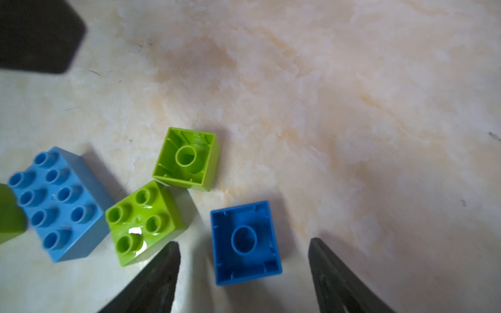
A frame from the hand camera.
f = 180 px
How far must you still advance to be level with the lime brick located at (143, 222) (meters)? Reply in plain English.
Ignoring sideways offset, the lime brick located at (143, 222) is ahead of the fingertips along the gripper's axis by 0.008 meters.
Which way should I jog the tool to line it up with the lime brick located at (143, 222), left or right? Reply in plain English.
Aligning the TCP with the lime brick located at (143, 222) requires a shift to the left.
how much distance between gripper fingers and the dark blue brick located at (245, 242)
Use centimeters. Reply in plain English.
From the fingertips, the distance to the dark blue brick located at (245, 242) comes to 0.4 centimeters.
